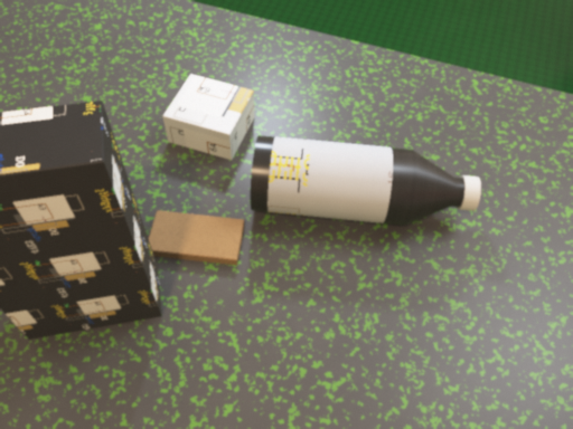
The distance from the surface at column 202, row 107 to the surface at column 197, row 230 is 13 cm.
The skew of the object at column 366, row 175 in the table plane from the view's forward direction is 86 deg.
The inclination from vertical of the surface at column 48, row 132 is 90 deg.
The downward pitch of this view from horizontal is 55 deg.
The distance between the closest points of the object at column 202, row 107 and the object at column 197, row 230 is 7 cm.
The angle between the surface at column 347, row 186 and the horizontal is 44 deg.
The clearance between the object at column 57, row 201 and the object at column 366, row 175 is 9 cm.
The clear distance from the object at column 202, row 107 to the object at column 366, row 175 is 3 cm.
